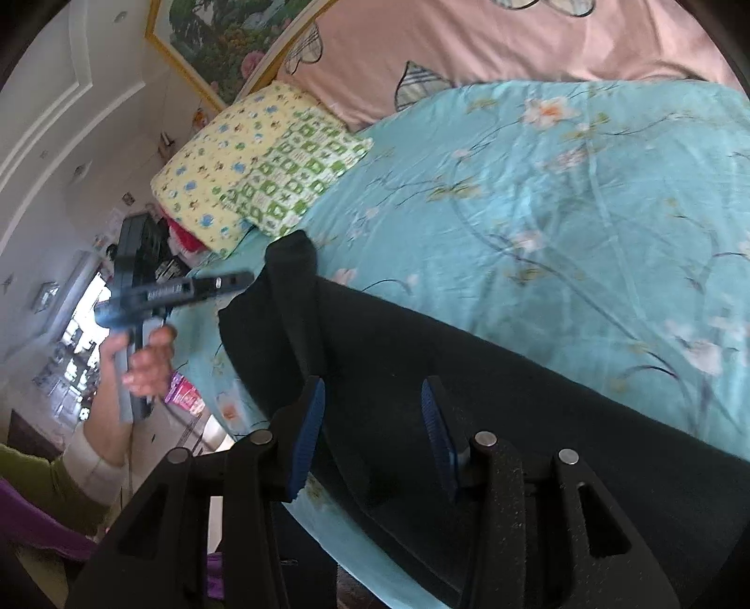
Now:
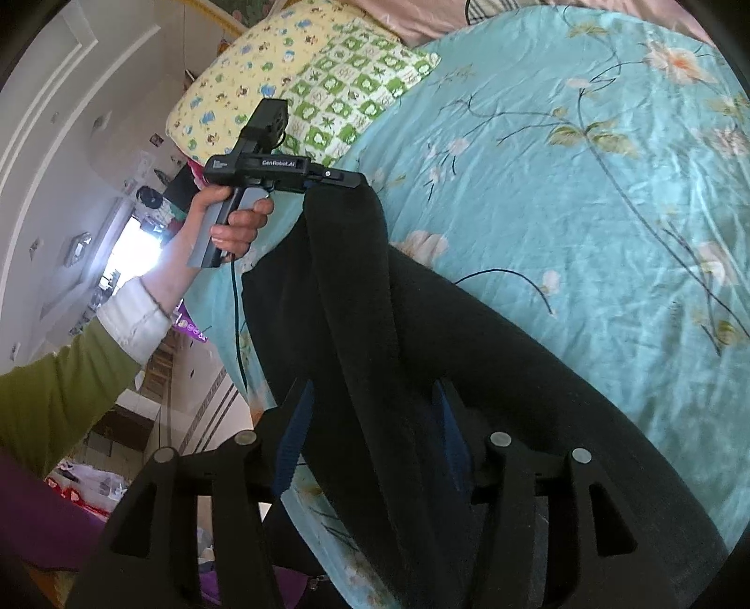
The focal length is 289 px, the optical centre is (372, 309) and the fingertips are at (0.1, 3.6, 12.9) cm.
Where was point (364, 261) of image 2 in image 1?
[301, 285]
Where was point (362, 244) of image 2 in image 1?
[300, 274]
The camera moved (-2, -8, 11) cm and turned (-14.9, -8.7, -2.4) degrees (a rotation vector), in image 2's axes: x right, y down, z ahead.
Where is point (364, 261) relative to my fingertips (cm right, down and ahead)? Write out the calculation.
Same point in image 1: (301, 285)
Lens distortion: small
With the camera's turn undone = (301, 285) rotated by (14.9, 8.7, 2.4) degrees = (346, 205)
Shift in y = 205 − 261 = -56 px
Pixels from centre = 205 − 309 = -104 px
Depth = (focal length × move down − pixels from centre × move ahead) / shift = (289 × (-8) − (-104) × 11) / (-56) = (-2312 − (-1144)) / (-56) = -1168 / (-56) = 20.9 cm
Right of the camera = (x − centre x) × depth / focal length = (364 − 372) × 20.9 / 289 = -0.6 cm
Down from the camera = (y − centre y) × depth / focal length = (261 − 309) × 20.9 / 289 = -3.5 cm
From the fingertips = (right, down, depth) − fingertips = (-0.6, -3.5, 20.9) − (0.1, 3.6, 12.9) = (-0.7, -7.1, 8.0) cm
Is that point where the fingertips would close? no
